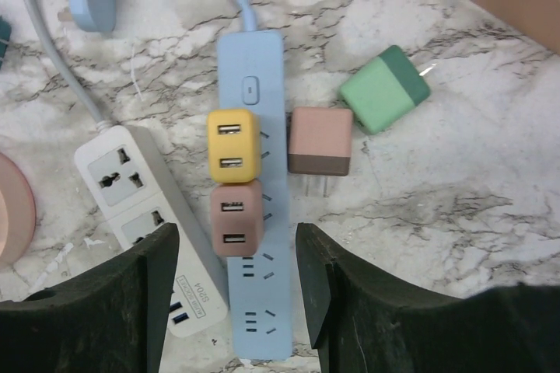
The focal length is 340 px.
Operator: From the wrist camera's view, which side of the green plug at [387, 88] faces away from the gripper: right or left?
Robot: right
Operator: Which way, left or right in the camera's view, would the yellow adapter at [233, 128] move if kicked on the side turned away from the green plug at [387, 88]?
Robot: right
